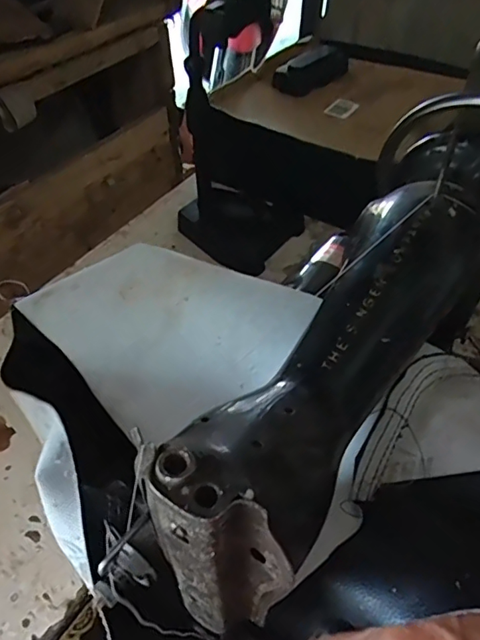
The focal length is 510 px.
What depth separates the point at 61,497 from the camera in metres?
0.26

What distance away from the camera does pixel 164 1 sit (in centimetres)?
70.4

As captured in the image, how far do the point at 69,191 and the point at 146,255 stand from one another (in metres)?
0.34

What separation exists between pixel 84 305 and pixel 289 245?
247 millimetres

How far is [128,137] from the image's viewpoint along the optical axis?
724 mm

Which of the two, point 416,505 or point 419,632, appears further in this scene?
point 416,505

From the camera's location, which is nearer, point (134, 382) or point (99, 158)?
point (134, 382)

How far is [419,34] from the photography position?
2.493 feet

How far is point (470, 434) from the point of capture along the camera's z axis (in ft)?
0.99

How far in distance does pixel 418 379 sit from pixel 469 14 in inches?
25.27

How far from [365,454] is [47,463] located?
0.561ft

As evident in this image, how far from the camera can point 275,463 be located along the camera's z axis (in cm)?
19.1

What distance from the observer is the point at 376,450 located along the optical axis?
0.935 ft

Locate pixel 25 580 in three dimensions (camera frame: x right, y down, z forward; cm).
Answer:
(-14.0, 17.0, 33.5)

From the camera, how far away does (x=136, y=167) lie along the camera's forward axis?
76.2 centimetres

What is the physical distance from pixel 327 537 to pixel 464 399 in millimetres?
126

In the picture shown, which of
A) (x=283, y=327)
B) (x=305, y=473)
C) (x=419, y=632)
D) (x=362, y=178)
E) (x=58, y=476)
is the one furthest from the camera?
(x=362, y=178)

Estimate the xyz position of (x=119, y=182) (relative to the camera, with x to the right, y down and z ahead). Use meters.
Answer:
(-0.174, -0.198, 0.739)

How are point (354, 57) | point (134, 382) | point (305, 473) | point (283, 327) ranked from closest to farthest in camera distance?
1. point (305, 473)
2. point (283, 327)
3. point (134, 382)
4. point (354, 57)

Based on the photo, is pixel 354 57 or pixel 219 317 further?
pixel 354 57

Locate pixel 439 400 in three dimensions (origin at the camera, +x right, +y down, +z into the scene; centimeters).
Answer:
(12.3, 4.9, 31.5)

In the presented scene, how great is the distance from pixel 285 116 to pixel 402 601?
52.8 cm

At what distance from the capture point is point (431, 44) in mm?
751
